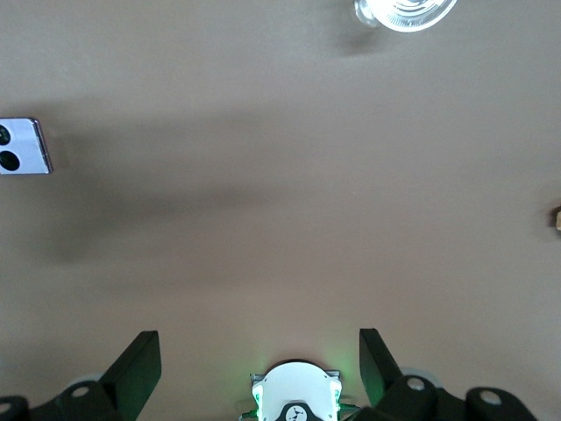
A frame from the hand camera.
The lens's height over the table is 0.519 m.
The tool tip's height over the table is 0.392 m.
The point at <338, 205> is 0.000 m above the table.
